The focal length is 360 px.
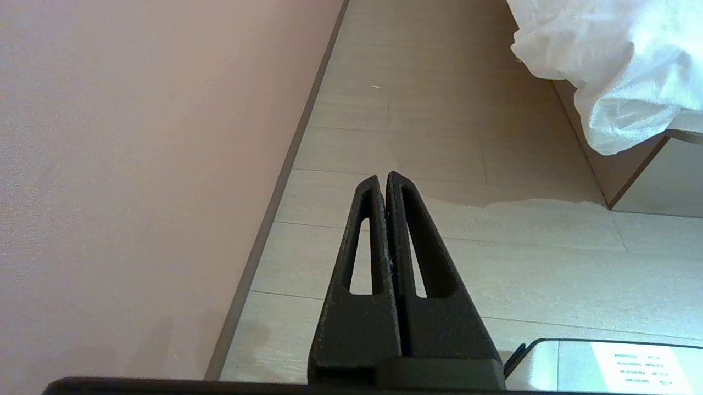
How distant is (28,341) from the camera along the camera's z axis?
0.305 meters

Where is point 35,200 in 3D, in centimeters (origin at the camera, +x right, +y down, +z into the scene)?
(-27.0, -0.1, 29.9)

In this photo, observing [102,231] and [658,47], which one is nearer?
[102,231]

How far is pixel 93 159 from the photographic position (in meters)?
0.352

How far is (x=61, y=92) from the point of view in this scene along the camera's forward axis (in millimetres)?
312

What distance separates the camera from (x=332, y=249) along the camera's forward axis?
0.857 meters

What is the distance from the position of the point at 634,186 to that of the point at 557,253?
0.244 m

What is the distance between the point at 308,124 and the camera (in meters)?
1.149

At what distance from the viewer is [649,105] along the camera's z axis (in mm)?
518

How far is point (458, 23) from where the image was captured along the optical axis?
5.288ft

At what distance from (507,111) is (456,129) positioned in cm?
21.2

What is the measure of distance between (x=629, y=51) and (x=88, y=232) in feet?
2.316

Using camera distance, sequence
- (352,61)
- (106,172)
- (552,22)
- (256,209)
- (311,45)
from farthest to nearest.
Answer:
(352,61), (311,45), (256,209), (552,22), (106,172)

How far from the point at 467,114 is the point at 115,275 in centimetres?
108.4

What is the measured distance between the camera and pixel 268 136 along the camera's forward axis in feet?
2.737

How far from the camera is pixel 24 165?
0.944ft

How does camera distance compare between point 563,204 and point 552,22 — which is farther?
point 563,204

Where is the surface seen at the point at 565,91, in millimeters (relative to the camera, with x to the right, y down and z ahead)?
(721, -374, 1203)

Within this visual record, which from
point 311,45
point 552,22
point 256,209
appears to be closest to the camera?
point 552,22

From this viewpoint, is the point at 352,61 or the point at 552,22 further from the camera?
the point at 352,61

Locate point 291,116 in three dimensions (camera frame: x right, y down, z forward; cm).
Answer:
(-17.3, -24.1, 100.3)

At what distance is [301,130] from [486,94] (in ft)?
2.207

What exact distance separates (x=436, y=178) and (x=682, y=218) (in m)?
0.622
